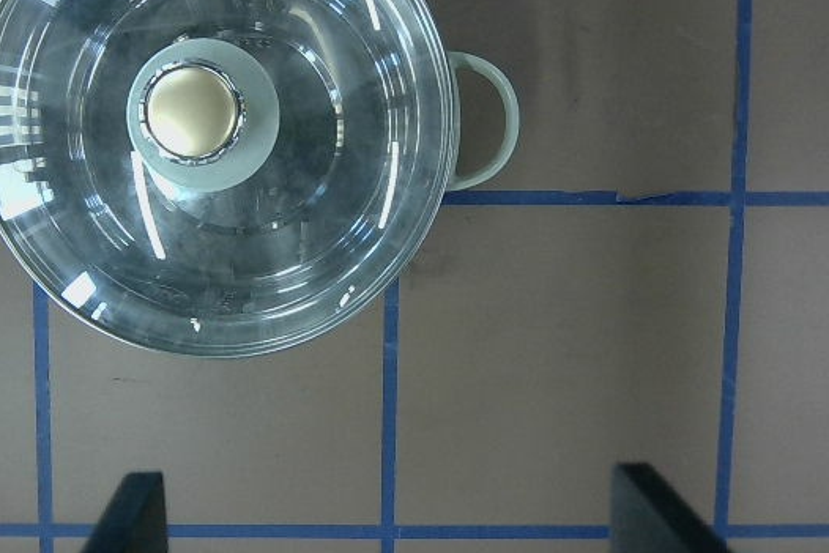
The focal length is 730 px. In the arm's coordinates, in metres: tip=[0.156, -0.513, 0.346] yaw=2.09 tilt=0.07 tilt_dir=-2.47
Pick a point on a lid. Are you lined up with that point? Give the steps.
Lid: at (311, 230)
Where the gripper would land: (358, 317)
Error right in the picture: about -0.026 m
Error up in the picture: about 0.041 m
Picture right, in the arm's axes = (cos(yaw), sin(yaw)) = (cos(2.09), sin(2.09)) = (-0.496, 0.868)
Picture up, in the arm's axes = (-sin(yaw), cos(yaw)) = (-0.868, -0.496)
Move = error right * picture right + error up * picture up = -0.026 * (-0.496, 0.868) + 0.041 * (-0.868, -0.496) = (-0.023, -0.043) m
Goal = tip + move = (0.156, -0.513) + (-0.023, -0.043) = (0.133, -0.556) m
Distance to move = sqrt((-0.023)^2 + (-0.043)^2) = 0.049 m
Lined up (within 0.02 m)? 0.049 >= 0.02, so no
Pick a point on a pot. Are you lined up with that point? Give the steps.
Pot: at (511, 118)
Where the gripper would land: (358, 317)
Error right in the picture: about 0.078 m
Error up in the picture: about 0.100 m
Picture right, in the arm's axes = (cos(yaw), sin(yaw)) = (cos(2.09), sin(2.09)) = (-0.496, 0.868)
Picture up, in the arm's axes = (-sin(yaw), cos(yaw)) = (-0.868, -0.496)
Move = error right * picture right + error up * picture up = 0.078 * (-0.496, 0.868) + 0.100 * (-0.868, -0.496) = (-0.125, 0.018) m
Goal = tip + move = (0.156, -0.513) + (-0.125, 0.018) = (0.031, -0.495) m
Distance to move = sqrt((-0.125)^2 + 0.018^2) = 0.126 m
Lined up (within 0.02 m)? 0.126 >= 0.02, so no
